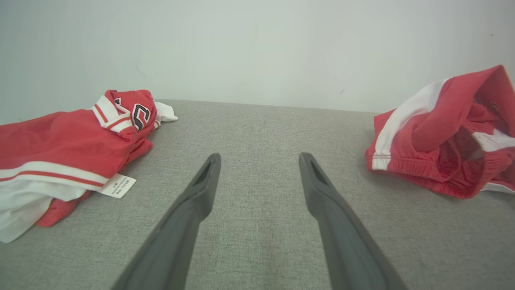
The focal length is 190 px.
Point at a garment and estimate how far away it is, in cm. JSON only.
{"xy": [435, 153], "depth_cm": 19.9}
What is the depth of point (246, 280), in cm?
14.8
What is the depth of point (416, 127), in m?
0.20
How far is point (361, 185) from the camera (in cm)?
22.5
